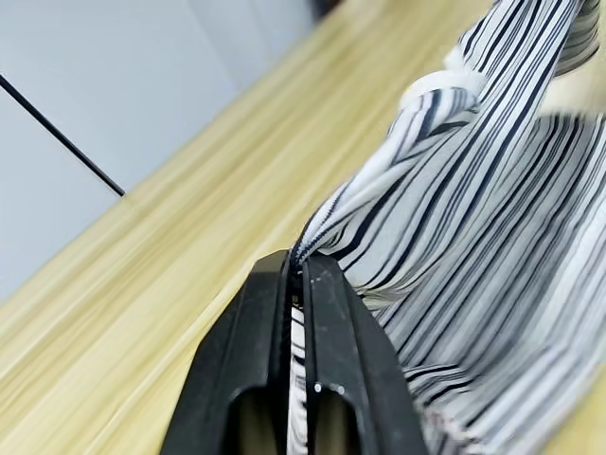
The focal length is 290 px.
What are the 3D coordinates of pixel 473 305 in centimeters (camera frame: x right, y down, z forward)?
(12.7, 4.7, 21.8)

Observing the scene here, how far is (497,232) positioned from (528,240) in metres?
0.022

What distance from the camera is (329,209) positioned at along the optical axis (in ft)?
0.298

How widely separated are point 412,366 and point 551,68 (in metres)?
0.204

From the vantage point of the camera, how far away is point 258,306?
0.066 meters

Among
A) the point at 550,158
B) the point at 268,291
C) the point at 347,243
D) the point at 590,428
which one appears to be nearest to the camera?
the point at 268,291

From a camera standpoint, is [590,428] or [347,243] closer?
[347,243]

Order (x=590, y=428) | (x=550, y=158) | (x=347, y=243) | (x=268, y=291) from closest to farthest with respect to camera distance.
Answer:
(x=268, y=291), (x=347, y=243), (x=590, y=428), (x=550, y=158)

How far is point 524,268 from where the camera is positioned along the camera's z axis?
21.7 cm

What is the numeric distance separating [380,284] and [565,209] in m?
0.218

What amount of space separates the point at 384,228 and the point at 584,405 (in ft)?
0.593

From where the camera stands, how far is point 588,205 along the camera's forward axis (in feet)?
0.760

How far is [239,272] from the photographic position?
36.9 cm

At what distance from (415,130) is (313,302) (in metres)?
0.072

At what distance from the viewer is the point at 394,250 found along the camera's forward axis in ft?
0.370

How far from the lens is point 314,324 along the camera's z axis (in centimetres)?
6.2

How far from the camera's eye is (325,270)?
7.8 cm

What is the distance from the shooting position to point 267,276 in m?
0.075

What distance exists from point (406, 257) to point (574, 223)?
206 millimetres

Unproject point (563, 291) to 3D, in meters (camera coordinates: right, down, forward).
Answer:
(0.185, 0.035, 0.206)

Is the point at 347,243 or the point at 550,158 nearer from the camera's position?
the point at 347,243

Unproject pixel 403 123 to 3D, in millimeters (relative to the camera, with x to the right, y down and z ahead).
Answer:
(34, -42, 101)
